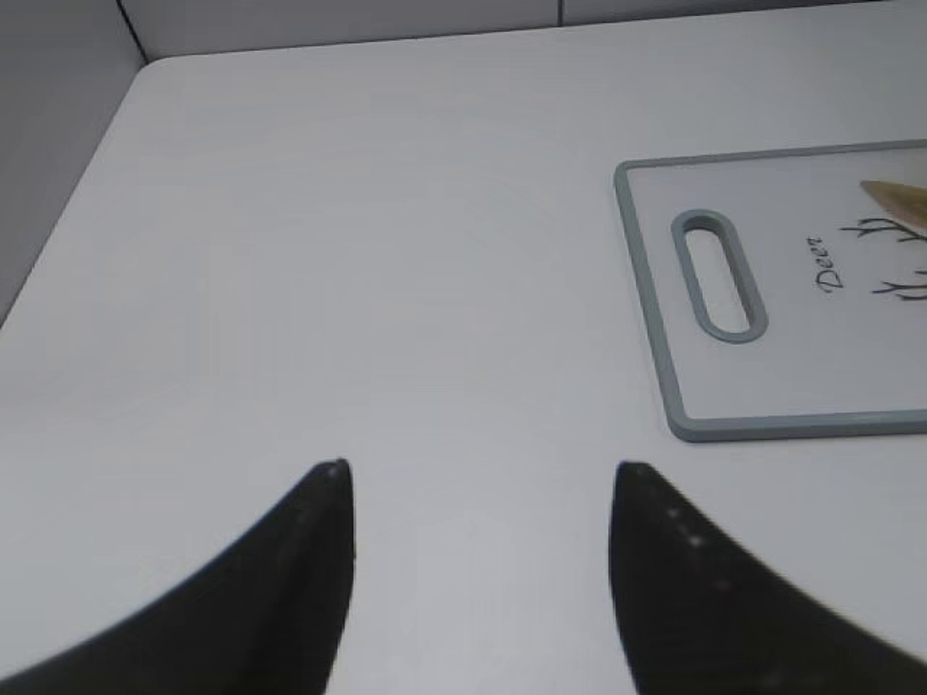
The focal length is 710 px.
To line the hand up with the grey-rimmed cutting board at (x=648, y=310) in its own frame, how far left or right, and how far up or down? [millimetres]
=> Right: 104 mm, down: 69 mm.
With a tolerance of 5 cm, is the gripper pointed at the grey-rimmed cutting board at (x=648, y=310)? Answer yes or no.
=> no
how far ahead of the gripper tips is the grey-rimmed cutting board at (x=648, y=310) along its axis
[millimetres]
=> About 303 mm.
